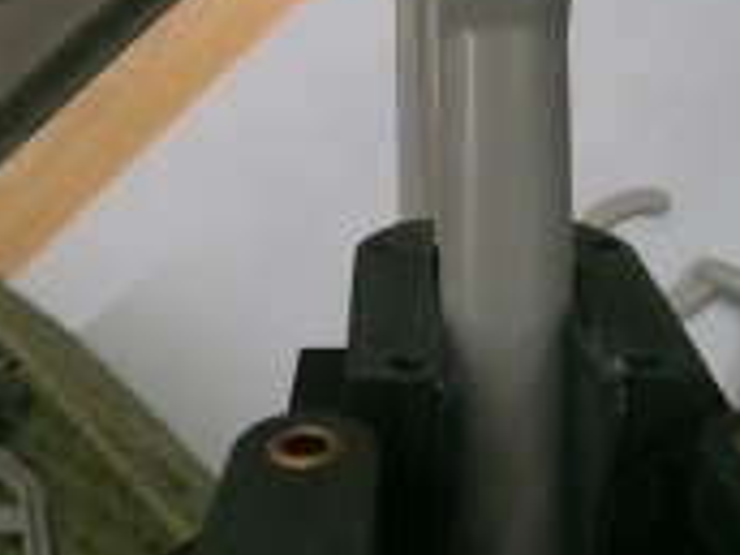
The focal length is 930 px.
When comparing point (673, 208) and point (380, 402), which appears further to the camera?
point (673, 208)

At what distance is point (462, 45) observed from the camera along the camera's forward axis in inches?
3.43

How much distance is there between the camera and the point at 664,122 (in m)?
0.418

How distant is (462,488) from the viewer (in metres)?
0.087

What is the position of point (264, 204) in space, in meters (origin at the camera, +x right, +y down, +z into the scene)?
(-0.051, -0.036, 0.456)

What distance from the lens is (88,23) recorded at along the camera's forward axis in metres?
1.482

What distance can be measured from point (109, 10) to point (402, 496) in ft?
5.030

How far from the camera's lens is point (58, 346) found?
372 millimetres

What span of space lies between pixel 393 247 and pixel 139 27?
4.742 ft

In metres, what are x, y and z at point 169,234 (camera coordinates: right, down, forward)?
(-0.099, -0.022, 0.464)

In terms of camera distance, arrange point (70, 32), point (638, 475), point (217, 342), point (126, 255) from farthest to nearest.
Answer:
point (70, 32)
point (126, 255)
point (217, 342)
point (638, 475)

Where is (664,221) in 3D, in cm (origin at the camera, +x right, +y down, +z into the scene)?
(12.6, -2.4, 39.4)

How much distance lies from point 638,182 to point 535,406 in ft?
1.115

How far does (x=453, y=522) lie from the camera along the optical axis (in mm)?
88

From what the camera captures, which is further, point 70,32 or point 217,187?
point 70,32

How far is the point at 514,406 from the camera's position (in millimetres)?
86

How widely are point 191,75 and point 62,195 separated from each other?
0.100 meters

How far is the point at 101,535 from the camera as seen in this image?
1.277 feet

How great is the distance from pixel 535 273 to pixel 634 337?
11 millimetres

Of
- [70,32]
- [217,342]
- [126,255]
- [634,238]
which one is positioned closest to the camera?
[634,238]

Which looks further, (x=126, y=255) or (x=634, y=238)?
(x=126, y=255)

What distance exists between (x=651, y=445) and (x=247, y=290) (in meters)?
0.366

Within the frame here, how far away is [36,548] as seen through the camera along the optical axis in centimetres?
38.3
